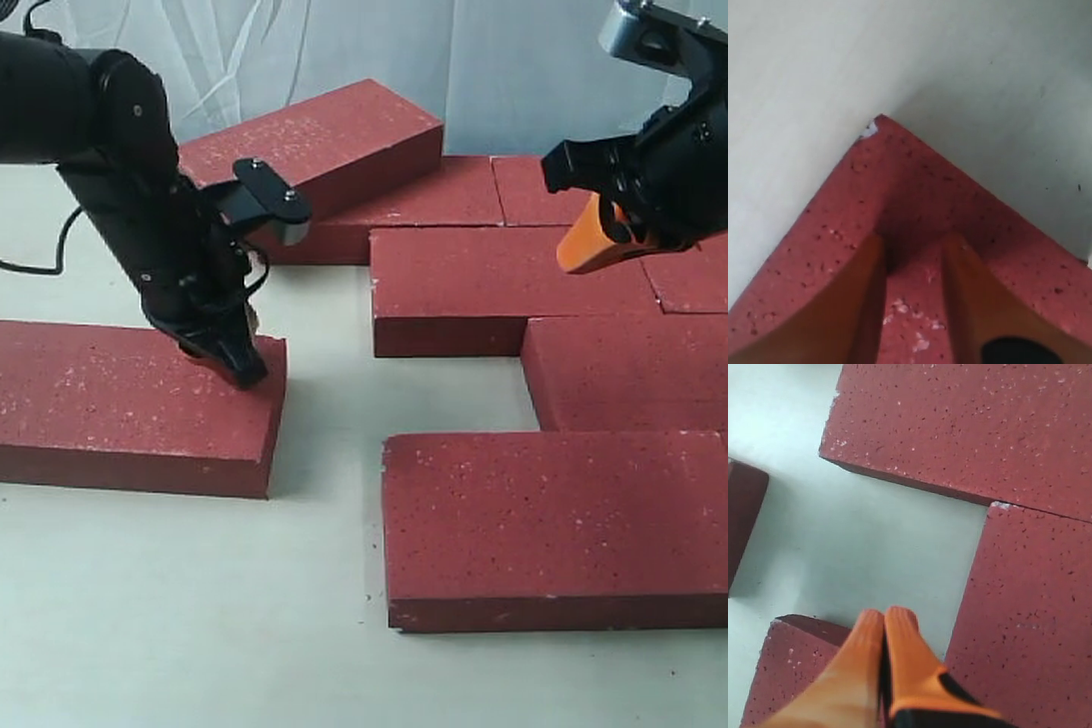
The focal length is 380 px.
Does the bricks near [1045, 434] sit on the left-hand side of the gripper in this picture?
No.
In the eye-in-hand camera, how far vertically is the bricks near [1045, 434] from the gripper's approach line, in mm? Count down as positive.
-49
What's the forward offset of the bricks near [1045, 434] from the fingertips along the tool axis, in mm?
124
